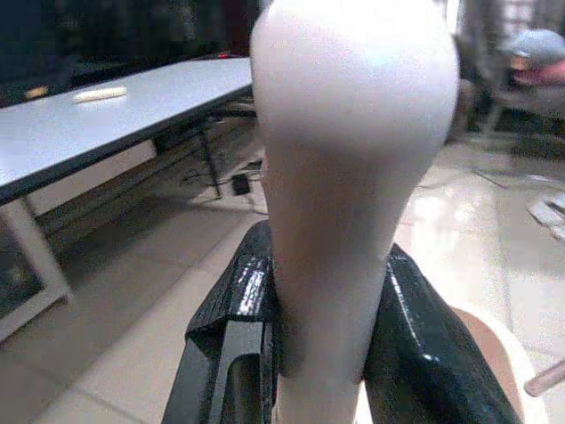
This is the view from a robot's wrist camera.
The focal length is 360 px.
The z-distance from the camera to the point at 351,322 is 6.5 centimetres.
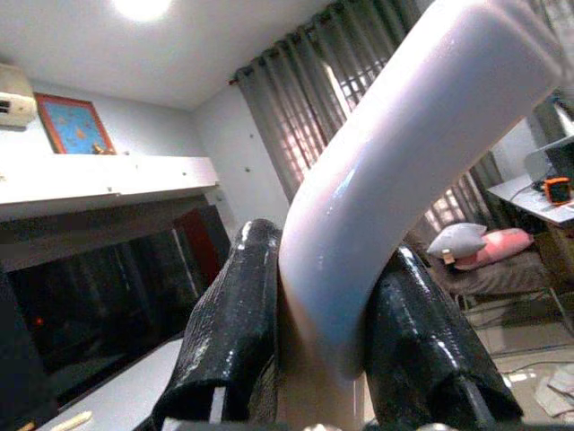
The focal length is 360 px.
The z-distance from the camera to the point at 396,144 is 6.3 centimetres.
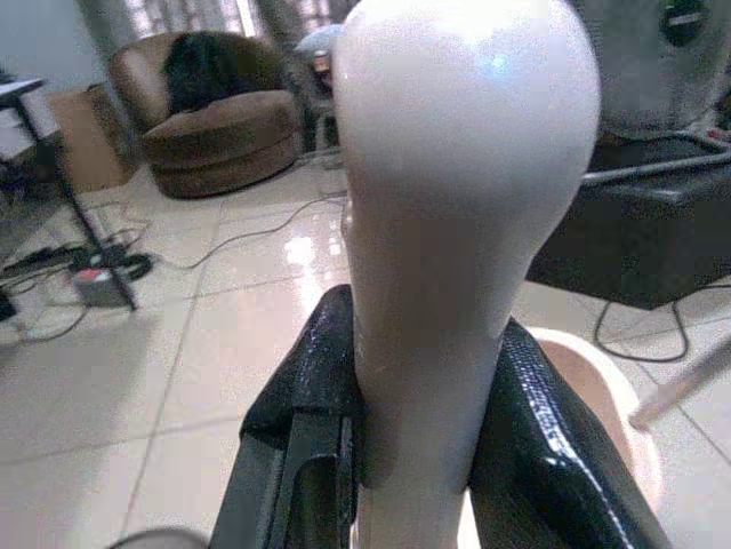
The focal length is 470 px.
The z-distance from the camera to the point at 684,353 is 96.1 centimetres.
